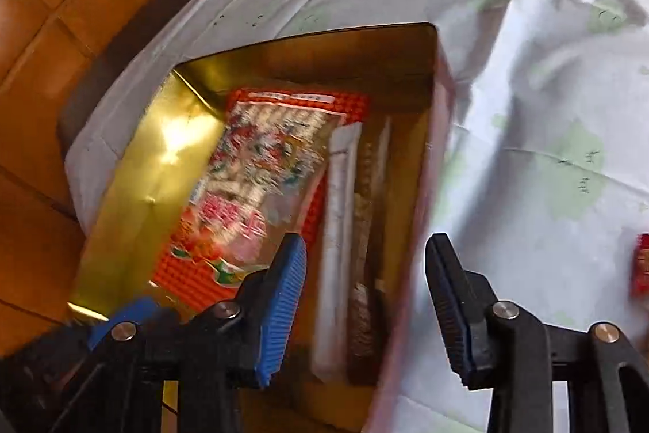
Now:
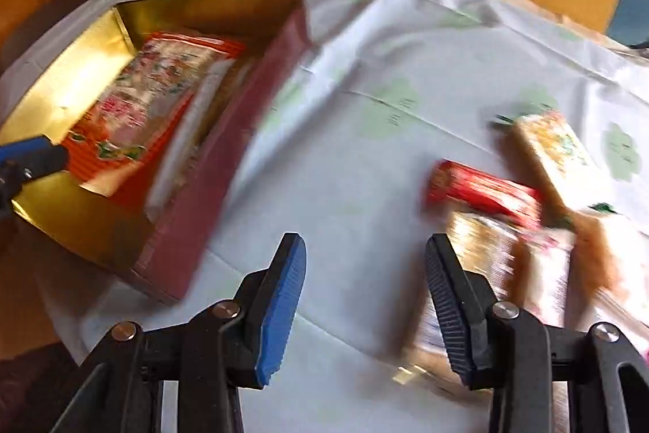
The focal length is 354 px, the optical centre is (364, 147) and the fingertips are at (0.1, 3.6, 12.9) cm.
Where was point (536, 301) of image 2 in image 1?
out of view
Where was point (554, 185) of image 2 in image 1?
out of view
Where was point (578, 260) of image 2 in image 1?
out of view
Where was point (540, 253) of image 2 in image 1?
out of view
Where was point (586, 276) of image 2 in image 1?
out of view
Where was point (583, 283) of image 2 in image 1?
out of view
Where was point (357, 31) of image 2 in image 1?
[500, 56]
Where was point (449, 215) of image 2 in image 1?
out of view
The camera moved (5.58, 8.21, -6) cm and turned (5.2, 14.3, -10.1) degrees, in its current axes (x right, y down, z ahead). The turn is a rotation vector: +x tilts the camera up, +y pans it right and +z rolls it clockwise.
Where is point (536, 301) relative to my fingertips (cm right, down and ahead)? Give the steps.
Same point in image 1: out of view, so can't triangulate
Depth by eye ≈ 15.5 cm
Right of the camera ≈ 8.9 cm
Down from the camera ≈ 7.9 cm
From the fingertips = (right, down, depth) - fingertips = (8.9, 7.9, 15.5) - (0.1, 3.6, 12.9) = (8.8, 4.3, 2.6) cm
Between the fingers? no
